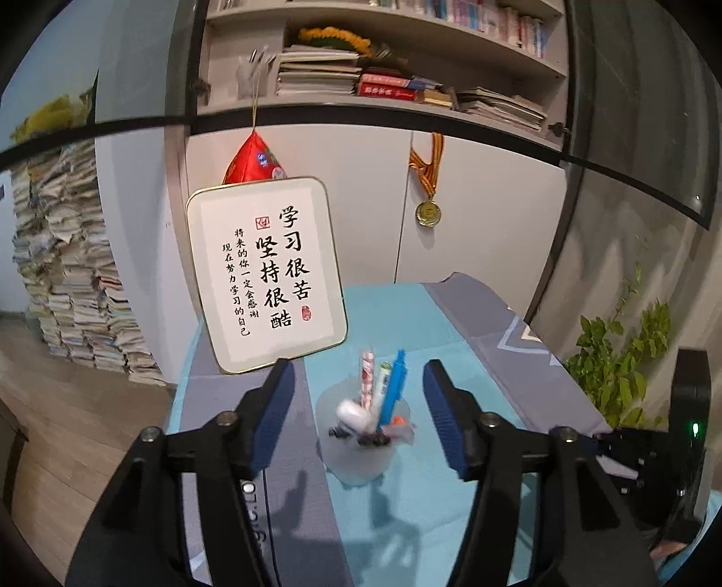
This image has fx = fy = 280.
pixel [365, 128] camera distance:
21 inches
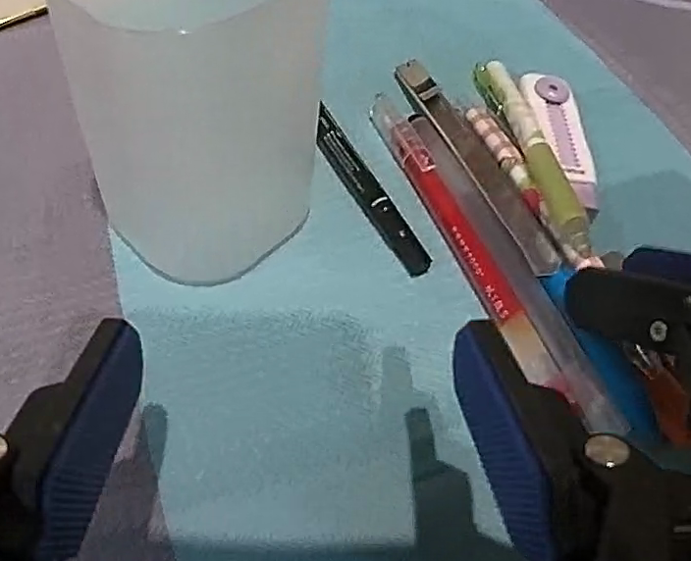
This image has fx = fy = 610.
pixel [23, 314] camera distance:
7 inches
